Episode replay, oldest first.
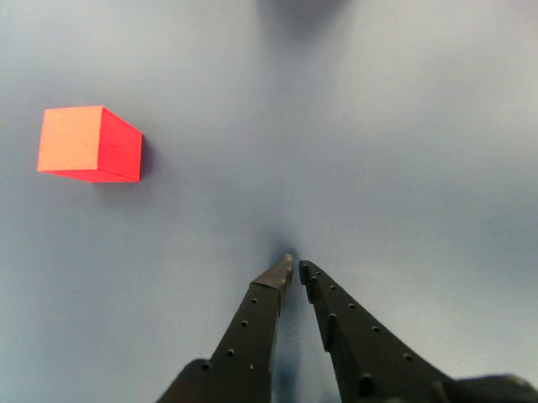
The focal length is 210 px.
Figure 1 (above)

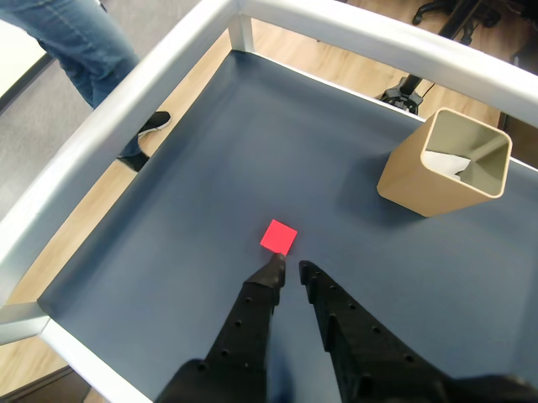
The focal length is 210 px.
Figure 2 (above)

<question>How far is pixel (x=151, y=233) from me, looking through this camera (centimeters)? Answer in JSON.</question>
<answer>{"answer_cm": 20.6}</answer>
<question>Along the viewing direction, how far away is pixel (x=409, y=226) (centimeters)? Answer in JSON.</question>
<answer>{"answer_cm": 20.6}</answer>
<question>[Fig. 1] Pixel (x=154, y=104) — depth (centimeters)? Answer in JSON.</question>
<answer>{"answer_cm": 14.5}</answer>
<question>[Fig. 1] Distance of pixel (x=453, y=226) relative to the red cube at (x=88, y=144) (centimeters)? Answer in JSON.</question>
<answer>{"answer_cm": 22.0}</answer>
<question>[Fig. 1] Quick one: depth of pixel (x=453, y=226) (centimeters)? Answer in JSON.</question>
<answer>{"answer_cm": 13.1}</answer>
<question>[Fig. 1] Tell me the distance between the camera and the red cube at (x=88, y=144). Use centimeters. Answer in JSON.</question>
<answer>{"answer_cm": 10.9}</answer>
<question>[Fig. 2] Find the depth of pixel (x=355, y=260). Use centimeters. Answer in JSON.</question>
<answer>{"answer_cm": 19.8}</answer>
